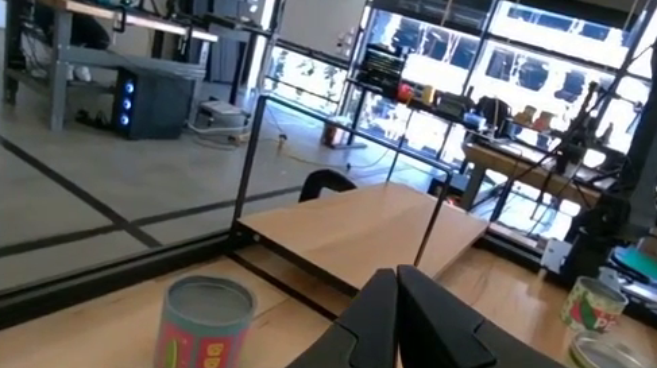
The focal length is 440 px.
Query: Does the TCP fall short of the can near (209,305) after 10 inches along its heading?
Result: No
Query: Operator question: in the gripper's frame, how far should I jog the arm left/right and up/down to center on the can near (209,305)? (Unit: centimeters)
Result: Left: 11.5 centimeters / down: 11.7 centimeters
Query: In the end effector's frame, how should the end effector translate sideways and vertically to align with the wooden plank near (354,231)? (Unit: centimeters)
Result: Left: 1.1 centimeters / down: 15.3 centimeters
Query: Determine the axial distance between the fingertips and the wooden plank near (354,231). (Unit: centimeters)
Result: 40.0 centimeters
